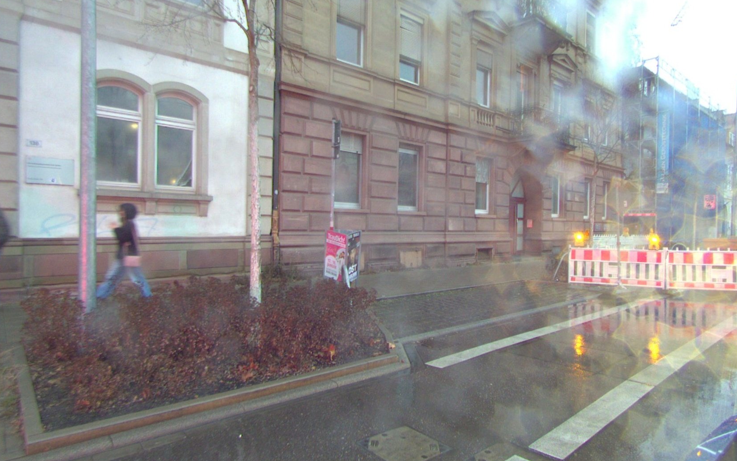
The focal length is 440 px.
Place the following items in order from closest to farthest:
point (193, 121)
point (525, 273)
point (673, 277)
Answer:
point (193, 121), point (673, 277), point (525, 273)

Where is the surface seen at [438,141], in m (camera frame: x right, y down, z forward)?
(2.18, -2.67, 13.68)

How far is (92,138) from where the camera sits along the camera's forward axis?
25.2 ft

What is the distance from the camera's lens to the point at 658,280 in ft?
36.1

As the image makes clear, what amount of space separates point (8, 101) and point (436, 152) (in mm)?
10308

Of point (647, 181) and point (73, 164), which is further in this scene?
point (647, 181)

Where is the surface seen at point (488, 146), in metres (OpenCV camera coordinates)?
(4.12, -2.79, 15.25)

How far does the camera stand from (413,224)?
1296 cm

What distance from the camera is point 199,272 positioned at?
29.0ft

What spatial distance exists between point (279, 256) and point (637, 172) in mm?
22480

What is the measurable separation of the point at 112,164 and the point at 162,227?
1.41 meters

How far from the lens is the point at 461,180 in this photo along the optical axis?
566 inches

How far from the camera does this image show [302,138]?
10.3m

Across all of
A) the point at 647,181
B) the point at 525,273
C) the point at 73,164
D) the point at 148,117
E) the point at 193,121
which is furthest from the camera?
the point at 647,181

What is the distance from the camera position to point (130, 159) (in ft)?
27.0

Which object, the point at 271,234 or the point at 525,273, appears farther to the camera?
the point at 525,273

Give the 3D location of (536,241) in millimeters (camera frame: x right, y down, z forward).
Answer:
(6871, 427, 18156)

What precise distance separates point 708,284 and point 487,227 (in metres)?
6.27

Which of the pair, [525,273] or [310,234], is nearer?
[310,234]

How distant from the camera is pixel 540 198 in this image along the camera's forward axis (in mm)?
18101

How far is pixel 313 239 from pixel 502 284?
4.84 metres

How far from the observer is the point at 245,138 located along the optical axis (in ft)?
31.4

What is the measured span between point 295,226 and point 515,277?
5.95 m
